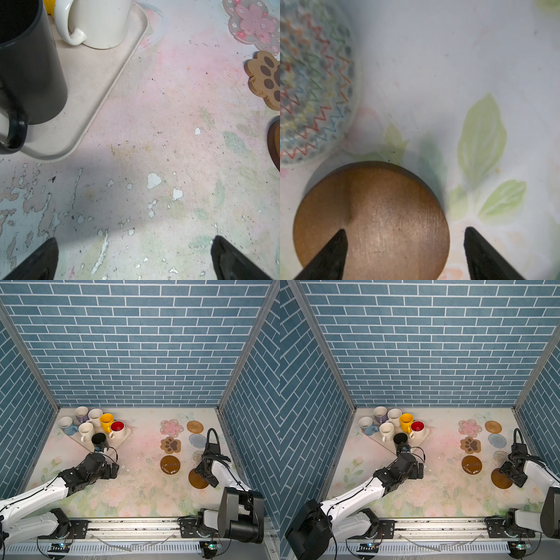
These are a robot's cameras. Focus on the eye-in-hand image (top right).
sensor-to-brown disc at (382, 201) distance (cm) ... 10.0
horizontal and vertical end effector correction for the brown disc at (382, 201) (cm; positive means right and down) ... (-1.3, -1.3)
